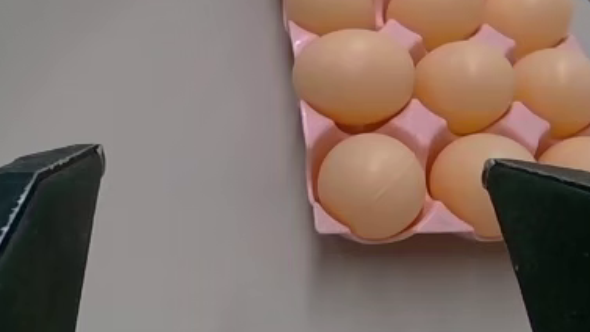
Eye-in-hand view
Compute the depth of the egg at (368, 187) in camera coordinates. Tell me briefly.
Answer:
215 mm, roughly.
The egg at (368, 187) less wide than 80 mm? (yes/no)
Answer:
Yes.
